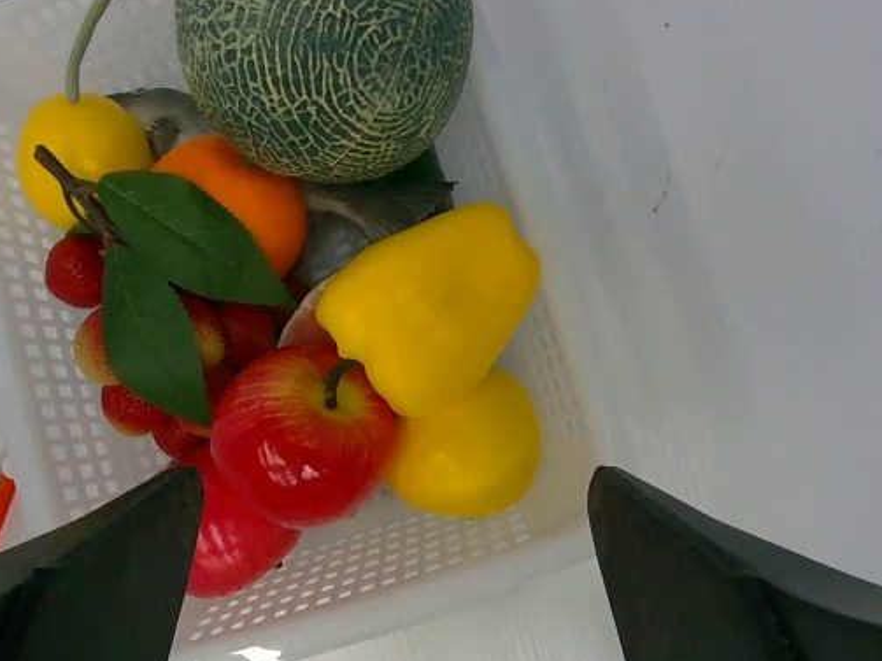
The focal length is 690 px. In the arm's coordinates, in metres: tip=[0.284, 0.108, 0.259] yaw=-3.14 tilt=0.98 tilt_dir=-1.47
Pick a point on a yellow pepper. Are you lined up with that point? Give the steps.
Yellow pepper: pixel (430, 304)
Going straight down, the gripper lands at: (446, 474)
Gap right in the picture ≈ -0.002 m
Gap up in the picture ≈ 0.066 m
Picture right, in the arm's axes = (cos(yaw), sin(yaw)) = (cos(-3.14), sin(-3.14)) = (-1.000, -0.002)
Picture up, in the arm's axes = (-sin(yaw), cos(yaw)) = (0.002, -1.000)
Move = gap right · picture right + gap up · picture up = -0.002 · (-1.000, -0.002) + 0.066 · (0.002, -1.000) = (0.002, -0.066) m
Goal = tip + move = (0.284, 0.108) + (0.002, -0.066) = (0.286, 0.042) m
Length of the move = √(0.002² + (-0.066)²) = 0.066 m
Lined up (within 0.02 m)? 0.066 ≥ 0.02, so no
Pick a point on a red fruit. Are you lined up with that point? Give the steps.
Red fruit: pixel (305, 432)
Going straight down, the gripper lands at: (446, 474)
Gap right in the picture ≈ -0.054 m
Gap up in the picture ≈ 0.018 m
Picture right, in the arm's axes = (cos(yaw), sin(yaw)) = (cos(-3.14), sin(-3.14)) = (-1.000, -0.002)
Picture up, in the arm's axes = (-sin(yaw), cos(yaw)) = (0.002, -1.000)
Move = gap right · picture right + gap up · picture up = -0.054 · (-1.000, -0.002) + 0.018 · (0.002, -1.000) = (0.054, -0.018) m
Goal = tip + move = (0.284, 0.108) + (0.054, -0.018) = (0.338, 0.090) m
Length of the move = √(0.054² + (-0.018)²) = 0.057 m
Lined up (within 0.02 m)? 0.057 ≥ 0.02, so no
